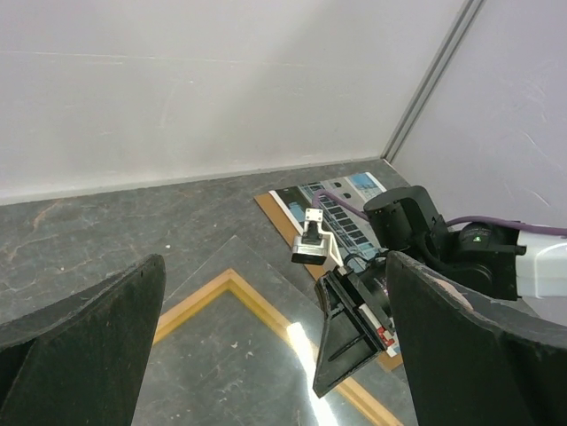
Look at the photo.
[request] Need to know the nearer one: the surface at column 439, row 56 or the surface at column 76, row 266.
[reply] the surface at column 76, row 266
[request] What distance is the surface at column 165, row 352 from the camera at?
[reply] 0.509 m
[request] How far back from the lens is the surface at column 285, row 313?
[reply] 0.605 m
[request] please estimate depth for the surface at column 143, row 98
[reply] 0.631 m
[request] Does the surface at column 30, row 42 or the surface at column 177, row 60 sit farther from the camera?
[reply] the surface at column 177, row 60
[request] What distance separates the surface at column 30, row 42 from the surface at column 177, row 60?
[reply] 0.202 m
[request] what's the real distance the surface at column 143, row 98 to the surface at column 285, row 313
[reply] 0.422 m
